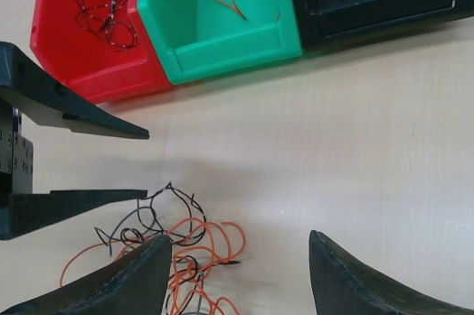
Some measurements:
**Question:** Is a small rightward camera yaw a good way to centre the black bin located at (336, 8)?
**Answer:** yes

**Question:** Should someone behind the camera, looking the same way, grab the black bin located at (336, 8) with their right or left hand if they want to reach across their body?
**Answer:** left

